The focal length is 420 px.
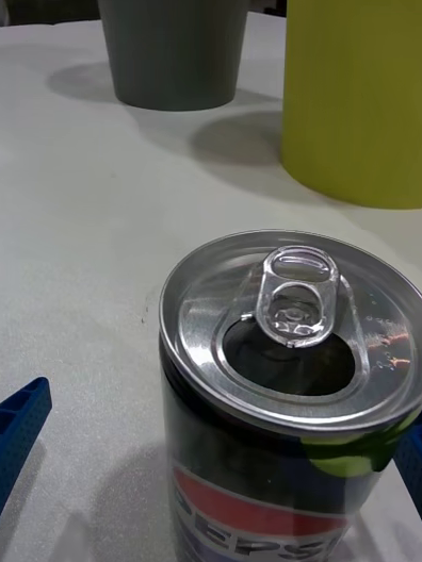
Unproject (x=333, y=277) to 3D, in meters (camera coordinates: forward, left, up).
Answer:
(0.086, -0.025, 0.001)

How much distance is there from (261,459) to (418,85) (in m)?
0.269

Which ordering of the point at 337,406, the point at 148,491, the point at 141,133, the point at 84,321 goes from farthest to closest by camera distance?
the point at 141,133 > the point at 84,321 > the point at 148,491 > the point at 337,406

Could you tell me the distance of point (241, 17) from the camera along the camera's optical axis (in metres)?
0.448

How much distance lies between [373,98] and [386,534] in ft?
0.801

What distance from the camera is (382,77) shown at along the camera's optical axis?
0.258m

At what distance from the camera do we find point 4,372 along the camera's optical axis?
7.31 inches

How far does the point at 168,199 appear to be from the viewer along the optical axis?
0.316 m

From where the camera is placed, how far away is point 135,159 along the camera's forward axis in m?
0.368

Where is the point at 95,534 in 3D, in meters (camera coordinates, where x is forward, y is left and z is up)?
(0.139, 0.038, -0.084)

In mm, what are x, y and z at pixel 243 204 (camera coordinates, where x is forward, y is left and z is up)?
(313, -24, 57)

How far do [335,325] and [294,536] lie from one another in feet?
0.143

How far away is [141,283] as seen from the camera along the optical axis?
23.8 cm

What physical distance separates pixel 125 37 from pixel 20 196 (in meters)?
0.238

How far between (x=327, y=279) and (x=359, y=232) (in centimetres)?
22.2

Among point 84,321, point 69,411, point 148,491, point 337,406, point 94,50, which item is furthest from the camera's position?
point 94,50

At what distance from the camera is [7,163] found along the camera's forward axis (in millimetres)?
350

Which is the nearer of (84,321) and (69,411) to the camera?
(69,411)

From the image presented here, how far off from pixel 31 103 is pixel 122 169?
0.712ft

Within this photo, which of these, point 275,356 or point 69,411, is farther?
point 69,411

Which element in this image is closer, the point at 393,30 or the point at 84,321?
the point at 84,321

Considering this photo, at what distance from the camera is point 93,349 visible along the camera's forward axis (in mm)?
199

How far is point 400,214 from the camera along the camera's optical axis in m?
0.312
